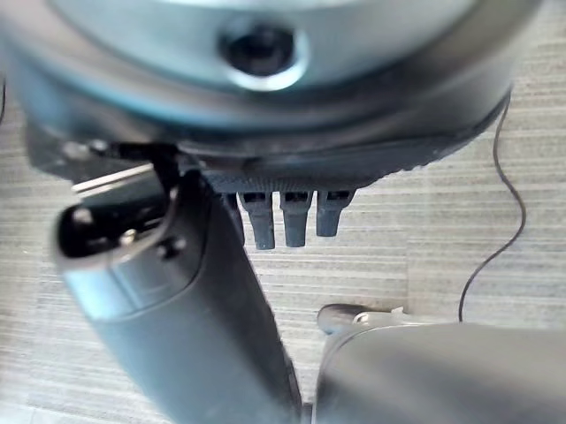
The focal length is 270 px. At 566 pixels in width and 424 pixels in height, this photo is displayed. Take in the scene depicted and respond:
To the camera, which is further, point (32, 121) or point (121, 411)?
point (121, 411)

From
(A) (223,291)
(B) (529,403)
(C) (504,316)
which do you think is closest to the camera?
(A) (223,291)

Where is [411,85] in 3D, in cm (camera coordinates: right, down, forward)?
(2.6, -2.7, 5.4)

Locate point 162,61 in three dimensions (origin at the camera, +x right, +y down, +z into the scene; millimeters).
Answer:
(-22, -29, 49)

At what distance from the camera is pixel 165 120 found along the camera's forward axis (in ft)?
0.176

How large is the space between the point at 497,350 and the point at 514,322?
0.514 metres

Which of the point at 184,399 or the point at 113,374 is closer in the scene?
the point at 184,399

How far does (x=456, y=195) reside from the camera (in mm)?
561

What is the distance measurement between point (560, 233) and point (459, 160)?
238 millimetres

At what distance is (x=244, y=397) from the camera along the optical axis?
82 millimetres

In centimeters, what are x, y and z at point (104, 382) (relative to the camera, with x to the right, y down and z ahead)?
(-47.1, 42.8, 70.4)

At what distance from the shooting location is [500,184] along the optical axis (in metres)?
0.561

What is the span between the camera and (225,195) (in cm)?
10.7

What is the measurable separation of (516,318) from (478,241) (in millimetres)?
167

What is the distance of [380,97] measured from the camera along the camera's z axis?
5.5 centimetres

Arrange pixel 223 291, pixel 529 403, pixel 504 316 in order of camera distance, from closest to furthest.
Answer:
pixel 223 291 → pixel 529 403 → pixel 504 316

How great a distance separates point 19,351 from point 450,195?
3.993 feet

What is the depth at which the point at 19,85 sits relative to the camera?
51mm

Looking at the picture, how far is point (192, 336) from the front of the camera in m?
0.065

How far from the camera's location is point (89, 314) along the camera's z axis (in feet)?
0.190

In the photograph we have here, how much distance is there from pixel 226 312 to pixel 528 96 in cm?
78.4

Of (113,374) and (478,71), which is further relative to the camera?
(113,374)

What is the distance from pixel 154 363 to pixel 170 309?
16 mm
